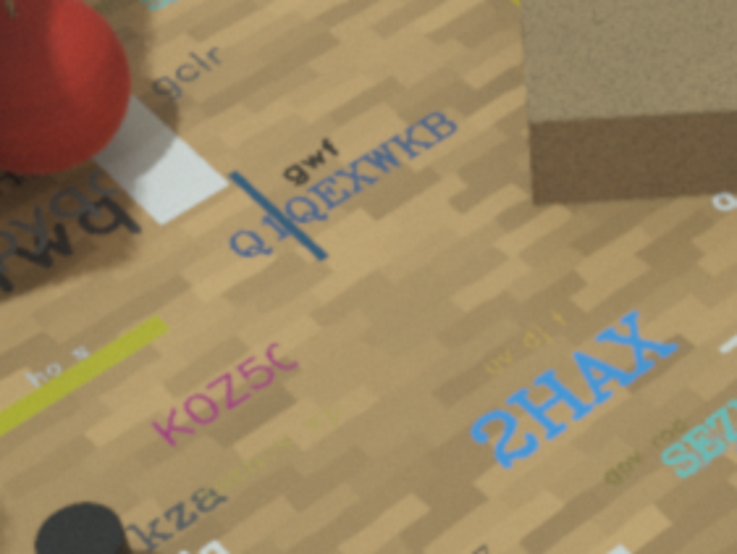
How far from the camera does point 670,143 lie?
64.3cm

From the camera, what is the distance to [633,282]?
640 millimetres

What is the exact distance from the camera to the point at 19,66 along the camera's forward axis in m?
0.66

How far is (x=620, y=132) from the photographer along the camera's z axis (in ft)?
2.10

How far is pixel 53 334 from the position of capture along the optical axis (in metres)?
0.65

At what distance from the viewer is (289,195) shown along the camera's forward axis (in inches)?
26.77
